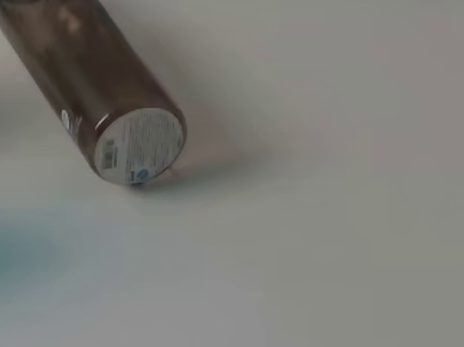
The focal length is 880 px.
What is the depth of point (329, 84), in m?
0.575
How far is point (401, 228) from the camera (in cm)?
49.2
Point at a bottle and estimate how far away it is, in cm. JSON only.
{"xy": [111, 104], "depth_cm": 47.2}
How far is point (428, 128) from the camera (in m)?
0.547
